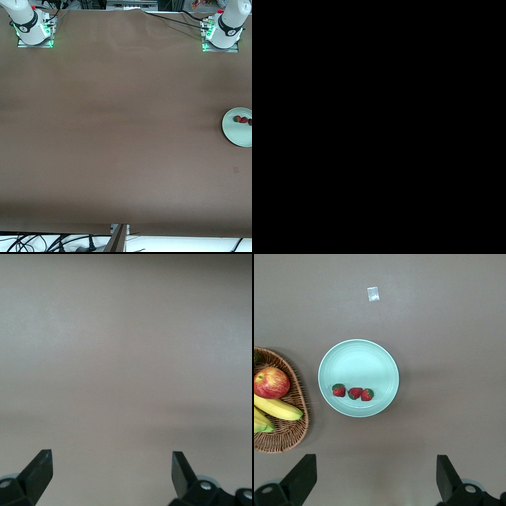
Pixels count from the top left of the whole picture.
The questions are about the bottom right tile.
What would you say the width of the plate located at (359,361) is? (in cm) about 19.9cm
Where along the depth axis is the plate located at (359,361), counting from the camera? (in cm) about 51.3cm
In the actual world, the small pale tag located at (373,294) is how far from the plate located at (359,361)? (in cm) about 16.4cm
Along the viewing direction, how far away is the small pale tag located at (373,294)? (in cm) about 48.0cm
